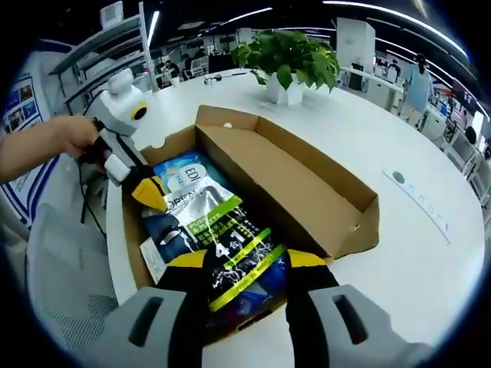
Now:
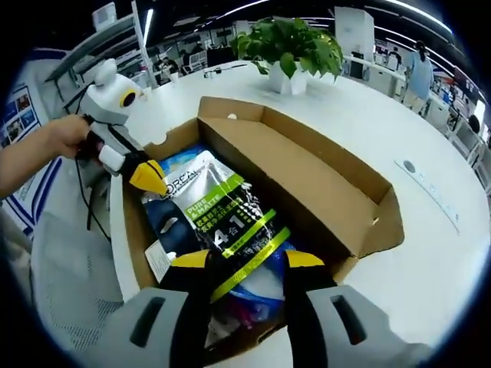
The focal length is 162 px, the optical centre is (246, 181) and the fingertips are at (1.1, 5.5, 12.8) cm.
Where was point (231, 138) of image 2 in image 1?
[225, 146]
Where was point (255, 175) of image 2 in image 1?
[244, 183]
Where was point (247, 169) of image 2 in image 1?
[237, 177]
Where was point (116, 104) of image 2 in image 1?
[128, 116]
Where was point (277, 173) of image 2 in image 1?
[264, 180]
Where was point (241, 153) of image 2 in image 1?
[233, 161]
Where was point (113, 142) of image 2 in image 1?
[120, 152]
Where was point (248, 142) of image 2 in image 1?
[241, 151]
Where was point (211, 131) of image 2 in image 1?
[207, 139]
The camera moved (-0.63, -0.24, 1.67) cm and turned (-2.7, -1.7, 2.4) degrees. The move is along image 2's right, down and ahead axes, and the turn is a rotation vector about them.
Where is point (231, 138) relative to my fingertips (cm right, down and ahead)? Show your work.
Same point in image 1: (225, 146)
Lens distortion: small
Without the rotation = (225, 146) rotated by (2.7, 1.7, -2.4) degrees = (228, 139)
Disparity in x = 228 - 231 = -3 px, too small to triangulate
Depth ≈ 20.7 cm
Right of the camera ≈ -2.0 cm
Down from the camera ≈ -5.7 cm
Offset = (right, down, depth) - fingertips = (-2.0, -5.7, 20.7) - (1.1, 5.5, 12.8) = (-3.1, -11.2, 7.9) cm
Between the fingers? no
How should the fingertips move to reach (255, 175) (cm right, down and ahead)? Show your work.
Same point in image 1: (244, 183)
Lens distortion: small
Without the rotation = (244, 183) rotated by (2.7, 1.7, -2.4) degrees = (249, 175)
Disparity in x = 249 - 255 = -6 px, too small to triangulate
Depth ≈ 17.3 cm
Right of the camera = (x - centre x) · depth / focal length = (255 - 246) · 17.3 / 162 = 1.0 cm
Down from the camera = (y - centre y) · depth / focal length = (175 - 181) · 17.3 / 162 = -0.6 cm
Offset = (right, down, depth) - fingertips = (1.0, -0.6, 17.3) - (1.1, 5.5, 12.8) = (-0.1, -6.1, 4.5) cm
Between the fingers? no
